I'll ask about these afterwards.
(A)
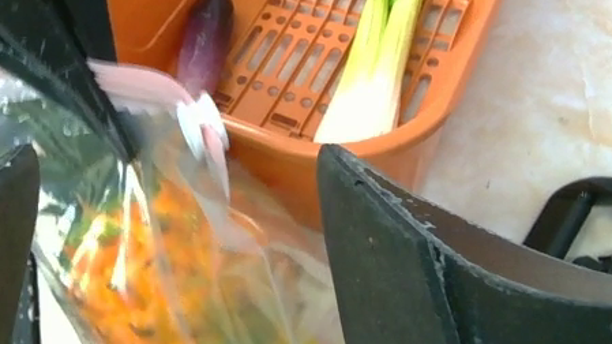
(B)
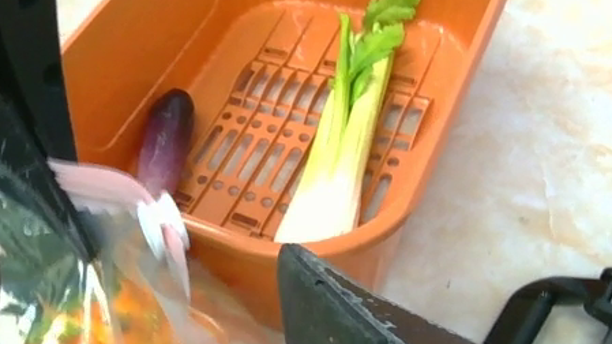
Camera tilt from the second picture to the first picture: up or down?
Down.

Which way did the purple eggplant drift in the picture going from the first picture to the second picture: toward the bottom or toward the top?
Toward the bottom.

